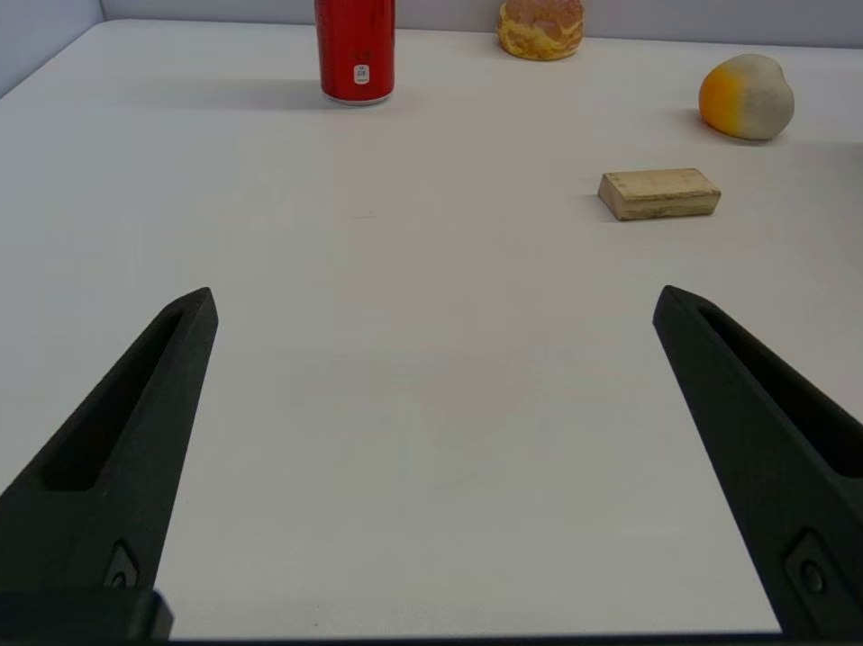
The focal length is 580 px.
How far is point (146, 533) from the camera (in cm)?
8.3
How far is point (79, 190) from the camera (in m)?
0.347
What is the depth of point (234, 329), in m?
0.262
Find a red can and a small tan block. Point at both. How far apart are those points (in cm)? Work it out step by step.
Red can: at (357, 82), depth: about 42.7 cm
Small tan block: at (668, 192), depth: about 33.2 cm
Difference across the image: about 21.3 cm
Depth difference = 42.7 - 33.2 = 9.5 cm
Distance = sqrt(difference across the image^2 + depth difference^2) = sqrt(21.3^2 + 9.5^2) = 23.3 cm
